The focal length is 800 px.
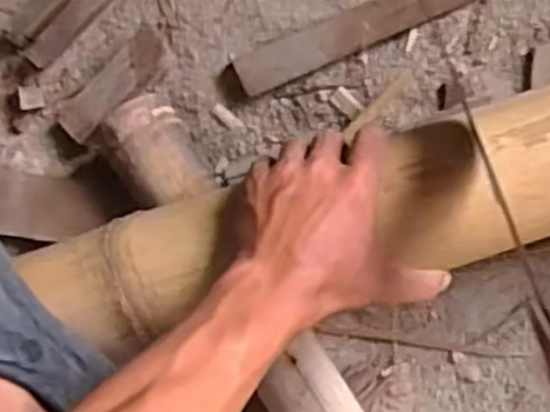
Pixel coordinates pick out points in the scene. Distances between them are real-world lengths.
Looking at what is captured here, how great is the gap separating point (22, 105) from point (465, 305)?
396 mm

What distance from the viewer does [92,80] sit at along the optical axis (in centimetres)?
68.8

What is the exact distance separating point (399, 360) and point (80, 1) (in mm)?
388

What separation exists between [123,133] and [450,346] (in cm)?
30.4

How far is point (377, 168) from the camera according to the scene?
0.484 meters

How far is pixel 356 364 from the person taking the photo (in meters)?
0.642

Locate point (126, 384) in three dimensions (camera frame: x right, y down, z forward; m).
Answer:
(-0.062, 0.076, 0.346)

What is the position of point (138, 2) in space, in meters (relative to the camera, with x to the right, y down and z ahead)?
(-0.110, -0.167, 0.692)

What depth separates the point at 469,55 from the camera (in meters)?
0.657

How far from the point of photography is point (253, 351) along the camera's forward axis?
0.393m

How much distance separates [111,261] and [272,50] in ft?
0.777

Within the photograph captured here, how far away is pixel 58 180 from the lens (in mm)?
693

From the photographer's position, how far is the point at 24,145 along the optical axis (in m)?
0.698

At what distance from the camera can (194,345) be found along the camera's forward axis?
0.378 meters

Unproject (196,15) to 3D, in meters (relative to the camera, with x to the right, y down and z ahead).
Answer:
(-0.062, -0.155, 0.679)

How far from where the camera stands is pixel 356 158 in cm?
48.7
